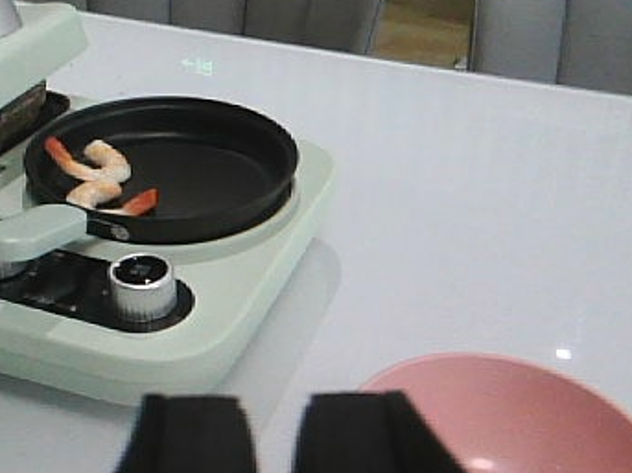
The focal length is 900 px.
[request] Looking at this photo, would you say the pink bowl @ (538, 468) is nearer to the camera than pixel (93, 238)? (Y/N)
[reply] Y.
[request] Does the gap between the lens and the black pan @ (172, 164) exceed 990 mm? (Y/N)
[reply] N.
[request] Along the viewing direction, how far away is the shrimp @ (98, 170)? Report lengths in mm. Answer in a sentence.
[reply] The distance from the camera to the shrimp @ (98, 170) is 542 mm.
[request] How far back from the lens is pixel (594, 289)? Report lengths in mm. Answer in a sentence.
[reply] The camera's distance to pixel (594, 289) comes out to 589 mm.
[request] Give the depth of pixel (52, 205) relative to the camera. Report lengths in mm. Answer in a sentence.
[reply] Pixel (52, 205) has a depth from the camera of 452 mm.
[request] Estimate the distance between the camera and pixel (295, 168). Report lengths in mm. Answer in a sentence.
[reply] Pixel (295, 168) appears at a camera distance of 531 mm.
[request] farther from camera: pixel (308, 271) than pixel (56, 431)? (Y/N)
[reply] Y.
